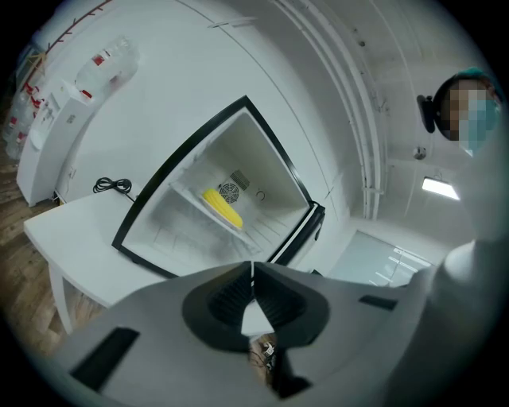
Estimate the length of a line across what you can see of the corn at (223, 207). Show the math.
True size: about 15.0 cm
Endpoints: (205, 190), (242, 225)
Size in pixels = sqrt((242 - 205)^2 + (225 - 190)^2) = 51 px
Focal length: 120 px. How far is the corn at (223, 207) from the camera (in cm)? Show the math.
Depth = focal length * true size / size in pixels = 120 * 15.0 / 51 = 35.3 cm
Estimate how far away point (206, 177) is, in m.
0.41
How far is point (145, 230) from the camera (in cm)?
25.0
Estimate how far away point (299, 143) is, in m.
1.12
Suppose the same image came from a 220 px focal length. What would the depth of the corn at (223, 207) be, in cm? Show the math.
Depth = focal length * true size / size in pixels = 220 * 15.0 / 51 = 64.7 cm
